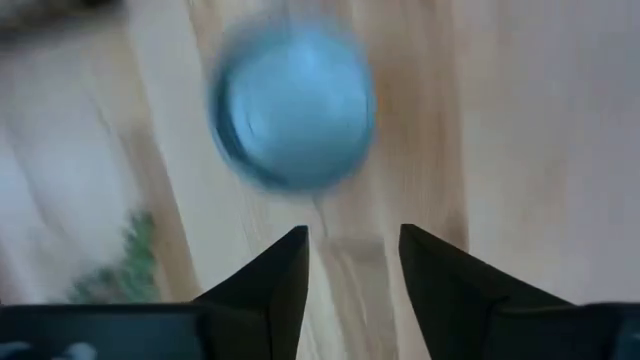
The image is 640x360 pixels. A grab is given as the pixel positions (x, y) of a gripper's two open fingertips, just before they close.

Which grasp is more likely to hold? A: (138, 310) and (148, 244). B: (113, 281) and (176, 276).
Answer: B

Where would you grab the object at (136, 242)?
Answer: [[117, 247], [166, 258]]

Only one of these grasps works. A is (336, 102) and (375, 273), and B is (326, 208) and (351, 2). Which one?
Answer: B

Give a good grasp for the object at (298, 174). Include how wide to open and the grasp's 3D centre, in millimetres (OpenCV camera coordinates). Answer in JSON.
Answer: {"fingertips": [[289, 12], [326, 198]], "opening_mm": 83, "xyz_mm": [-6, -32, 144]}

